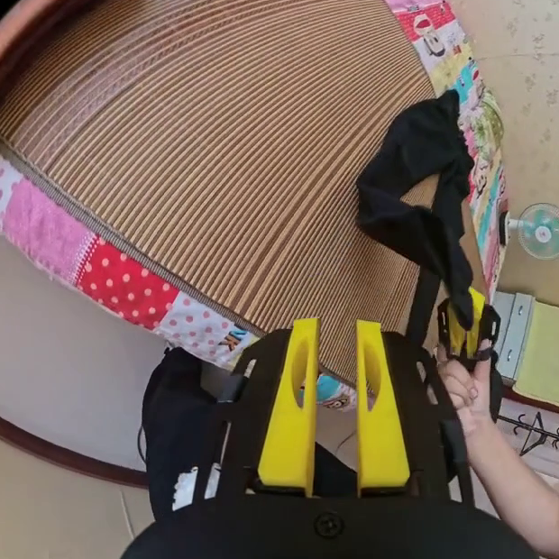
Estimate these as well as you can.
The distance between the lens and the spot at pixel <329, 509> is 4 centimeters.
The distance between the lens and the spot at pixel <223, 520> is 4 centimeters.
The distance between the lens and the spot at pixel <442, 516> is 3 centimeters.
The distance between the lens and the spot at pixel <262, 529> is 4 centimeters.
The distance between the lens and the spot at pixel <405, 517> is 3 centimeters.
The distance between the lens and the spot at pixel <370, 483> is 5 centimeters.
